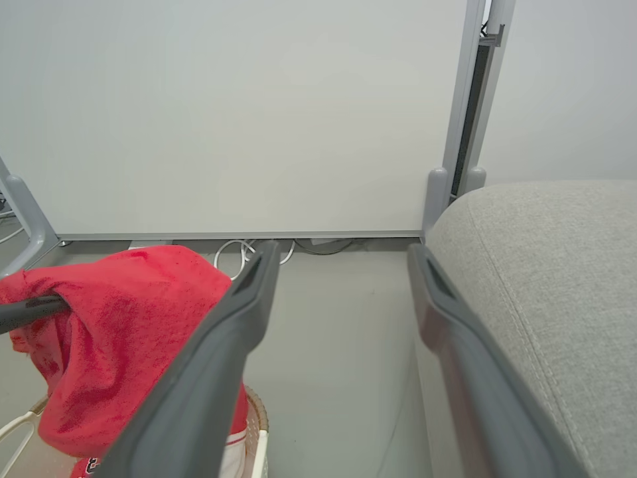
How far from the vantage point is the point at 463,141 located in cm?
64.6

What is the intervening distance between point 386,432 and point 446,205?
0.479m

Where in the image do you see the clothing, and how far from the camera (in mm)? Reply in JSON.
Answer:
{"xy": [130, 312], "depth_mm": 241}

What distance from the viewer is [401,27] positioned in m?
0.532

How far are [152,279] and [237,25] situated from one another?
0.489 metres

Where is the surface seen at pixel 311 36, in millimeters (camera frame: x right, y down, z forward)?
(-13, -347, 554)

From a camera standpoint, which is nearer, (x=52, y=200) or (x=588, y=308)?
(x=588, y=308)

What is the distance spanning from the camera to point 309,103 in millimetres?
623

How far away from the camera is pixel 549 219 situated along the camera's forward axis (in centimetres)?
30.2

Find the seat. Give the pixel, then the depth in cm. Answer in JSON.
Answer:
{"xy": [621, 279], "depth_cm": 22.3}

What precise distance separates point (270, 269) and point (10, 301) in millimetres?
221

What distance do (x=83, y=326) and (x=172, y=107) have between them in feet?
1.772

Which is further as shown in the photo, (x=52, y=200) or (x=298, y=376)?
(x=52, y=200)

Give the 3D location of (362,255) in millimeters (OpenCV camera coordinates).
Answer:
(114, 42, 844)

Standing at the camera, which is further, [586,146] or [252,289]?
[586,146]

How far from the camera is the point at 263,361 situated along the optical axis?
0.617 m

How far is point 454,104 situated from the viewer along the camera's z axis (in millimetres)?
598

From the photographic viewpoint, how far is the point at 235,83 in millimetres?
612

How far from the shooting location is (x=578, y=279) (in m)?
0.234
